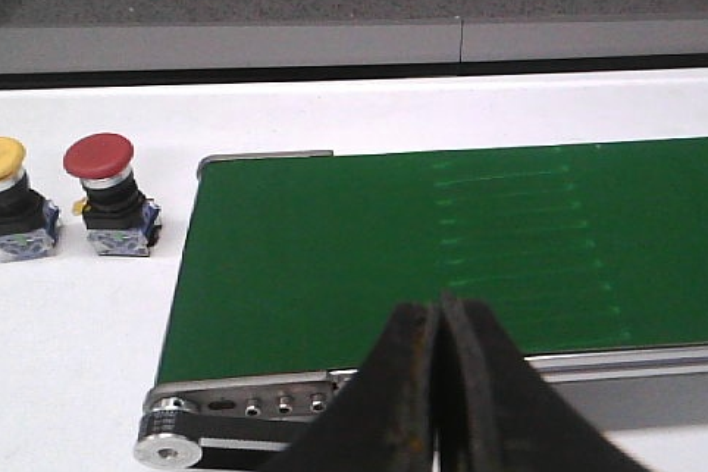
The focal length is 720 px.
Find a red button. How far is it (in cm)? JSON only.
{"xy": [102, 156], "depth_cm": 42.2}
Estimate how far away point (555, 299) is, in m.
0.355
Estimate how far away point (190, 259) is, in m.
0.370
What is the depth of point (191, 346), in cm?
33.1
